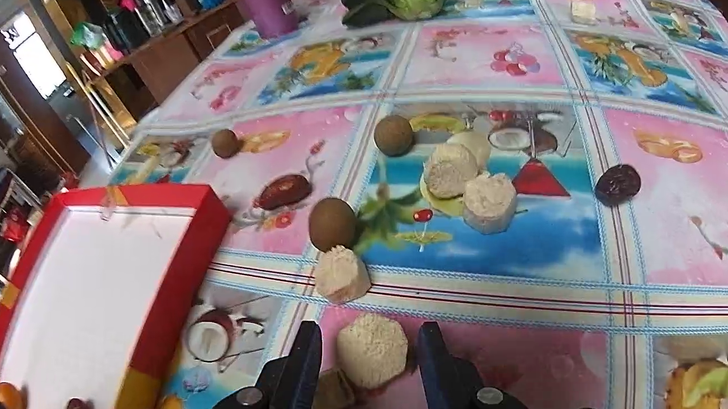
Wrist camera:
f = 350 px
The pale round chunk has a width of 1.0 inches.
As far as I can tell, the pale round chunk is 4.6 inches from the camera.
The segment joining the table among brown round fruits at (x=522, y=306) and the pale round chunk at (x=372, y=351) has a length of 2.5 inches.
